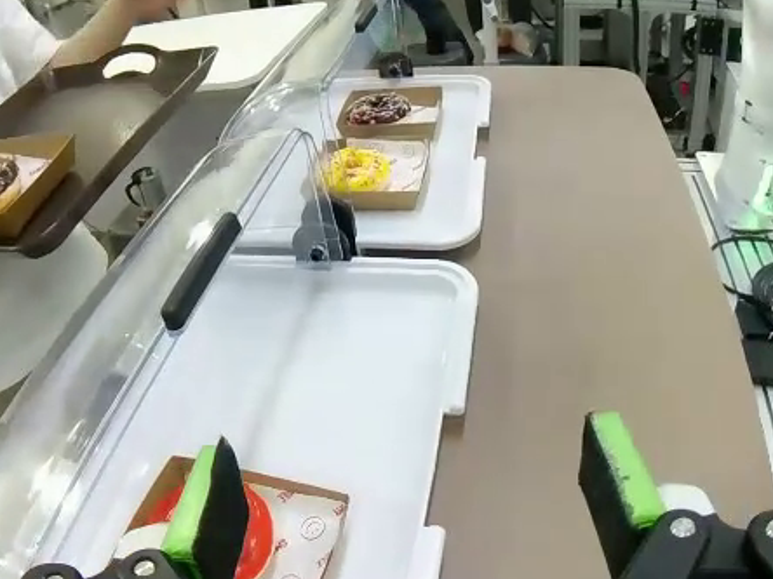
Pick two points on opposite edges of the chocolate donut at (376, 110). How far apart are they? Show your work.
True size ≈ 8.7 cm
Edge pixels: (350, 108), (411, 108)
Apparent size = 411 − 350 = 61 px
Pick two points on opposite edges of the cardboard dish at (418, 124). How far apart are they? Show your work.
True size ≈ 14.7 cm
Edge pixels: (340, 113), (439, 113)
Apparent size = 439 − 340 = 99 px
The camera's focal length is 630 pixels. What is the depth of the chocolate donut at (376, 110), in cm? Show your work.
Depth = focal length × true size ÷ apparent size = 630 × 8.7 ÷ 61 = 89.9 cm
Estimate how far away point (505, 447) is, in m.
0.456
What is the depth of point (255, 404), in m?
0.515
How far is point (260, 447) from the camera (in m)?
0.477
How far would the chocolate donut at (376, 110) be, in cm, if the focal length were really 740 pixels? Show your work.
Depth = focal length × true size ÷ apparent size = 740 × 8.7 ÷ 61 = 105.5 cm
